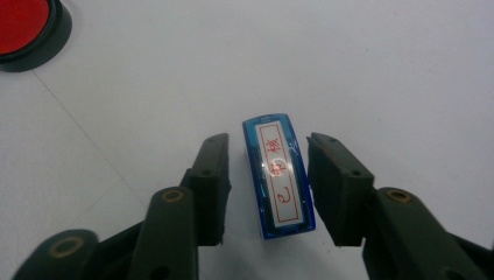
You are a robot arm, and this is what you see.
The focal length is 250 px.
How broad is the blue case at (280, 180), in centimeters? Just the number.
1.9
